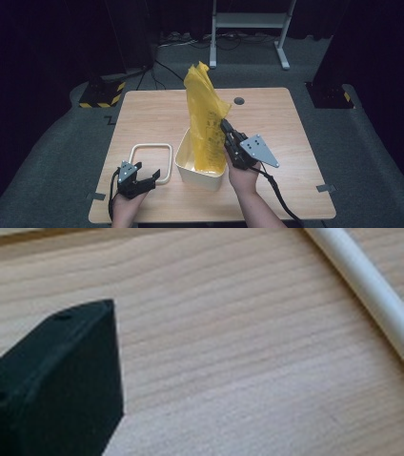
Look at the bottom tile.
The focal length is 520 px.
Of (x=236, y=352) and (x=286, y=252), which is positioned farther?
(x=286, y=252)

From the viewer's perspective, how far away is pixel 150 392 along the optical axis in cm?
16.0

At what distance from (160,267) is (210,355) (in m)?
0.04

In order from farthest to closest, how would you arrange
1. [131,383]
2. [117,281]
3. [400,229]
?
[400,229] → [117,281] → [131,383]

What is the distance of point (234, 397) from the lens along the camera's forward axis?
0.16m

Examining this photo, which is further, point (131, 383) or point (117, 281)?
point (117, 281)

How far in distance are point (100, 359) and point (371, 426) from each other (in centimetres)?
9.4

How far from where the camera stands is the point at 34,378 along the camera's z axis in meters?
0.07

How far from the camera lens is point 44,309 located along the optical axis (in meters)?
0.18

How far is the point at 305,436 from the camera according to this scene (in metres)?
0.15

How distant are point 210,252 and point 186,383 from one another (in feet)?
0.20

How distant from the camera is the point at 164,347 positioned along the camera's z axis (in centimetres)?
17.1

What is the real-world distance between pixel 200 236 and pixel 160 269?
2.5 cm

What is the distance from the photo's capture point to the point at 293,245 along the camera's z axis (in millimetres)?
204

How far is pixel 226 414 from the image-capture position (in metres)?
0.16

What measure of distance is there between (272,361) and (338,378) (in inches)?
0.87

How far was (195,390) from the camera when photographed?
16.0cm

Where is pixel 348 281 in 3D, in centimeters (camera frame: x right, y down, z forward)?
(5.4, -2.2, 18.5)

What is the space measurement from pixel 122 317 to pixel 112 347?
0.268ft

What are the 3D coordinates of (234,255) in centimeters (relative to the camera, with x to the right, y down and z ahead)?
(1.3, -3.4, 20.0)

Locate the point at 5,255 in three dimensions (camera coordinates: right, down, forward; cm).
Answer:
(-7.0, -3.2, 19.5)

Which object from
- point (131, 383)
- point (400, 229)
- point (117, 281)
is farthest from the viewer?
point (400, 229)

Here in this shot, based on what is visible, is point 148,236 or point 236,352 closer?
point 236,352
